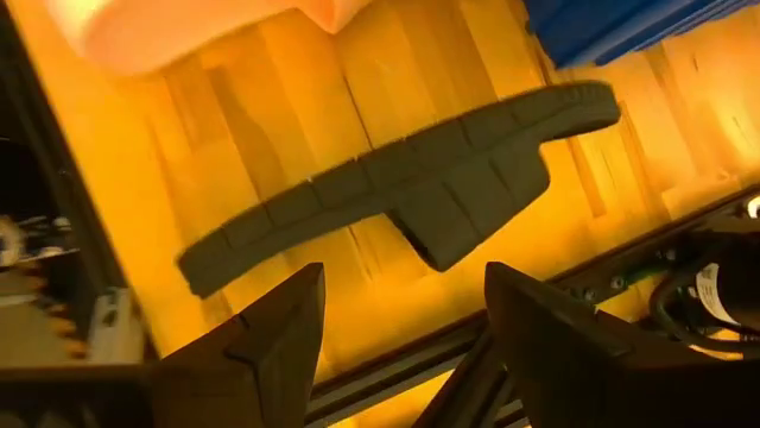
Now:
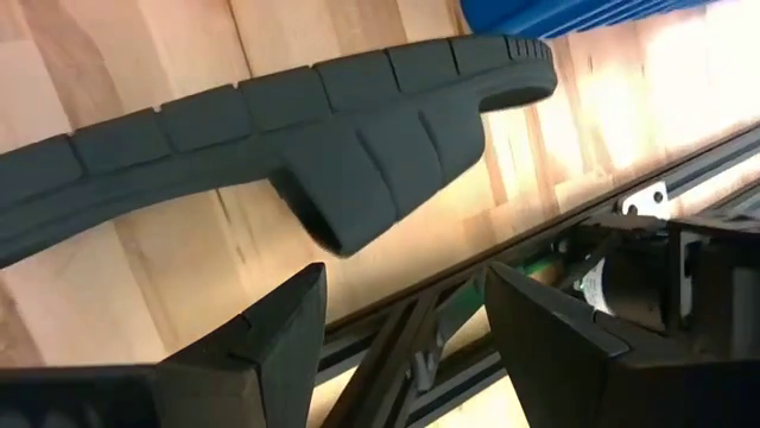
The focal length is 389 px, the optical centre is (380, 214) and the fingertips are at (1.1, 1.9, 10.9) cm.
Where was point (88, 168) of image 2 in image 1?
[275, 224]
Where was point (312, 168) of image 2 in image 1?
[412, 210]
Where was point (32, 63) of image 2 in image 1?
[231, 153]
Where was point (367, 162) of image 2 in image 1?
[451, 201]
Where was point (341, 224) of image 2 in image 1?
[435, 247]
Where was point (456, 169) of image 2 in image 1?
[527, 197]
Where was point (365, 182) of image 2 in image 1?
[450, 216]
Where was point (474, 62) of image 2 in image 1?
[532, 114]
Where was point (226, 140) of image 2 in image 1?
[354, 197]
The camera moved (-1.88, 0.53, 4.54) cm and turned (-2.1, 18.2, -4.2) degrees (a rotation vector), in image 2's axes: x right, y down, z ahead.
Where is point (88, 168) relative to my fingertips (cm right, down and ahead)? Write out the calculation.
Match in image 1: (275, 224)
Lens distortion: small, but the parallax is too slight for a reliable depth
Estimated depth ≈ 10.7 cm
Right of the camera = (x - centre x) × depth / focal length = (88 - 380) × 10.7 / 389 = -8.0 cm
Down from the camera = (y - centre y) × depth / focal length = (168 - 214) × 10.7 / 389 = -1.3 cm
From the fingertips = (right, down, depth) - fingertips = (-8.0, -1.3, 10.7) - (1.1, 1.9, 10.9) = (-9.1, -3.2, -0.2) cm
Between the fingers? no
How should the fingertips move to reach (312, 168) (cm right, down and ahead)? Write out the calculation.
Match in image 1: (412, 210)
Lens distortion: small
With the camera's turn undone = (412, 210) rotated by (2.1, -18.2, 4.2) degrees = (287, 193)
Shift in x = 287 - 312 = -25 px
Pixels from centre = 287 - 380 = -93 px
Depth = (focal length × move right - pixels from centre × move ahead) / shift = (389 × (-1.88) - (-93) × 4.54) / (-25) = (-731.32 - (-422.22)) / (-25) = -309.1 / (-25) = 12.4 cm
Right of the camera = (x - centre x) × depth / focal length = (312 - 380) × 12.4 / 389 = -2.2 cm
Down from the camera = (y - centre y) × depth / focal length = (168 - 214) × 12.4 / 389 = -1.5 cm
From the fingertips = (right, down, depth) - fingertips = (-2.2, -1.5, 12.4) - (1.1, 1.9, 10.9) = (-3.3, -3.4, 1.5) cm
Between the fingers? no
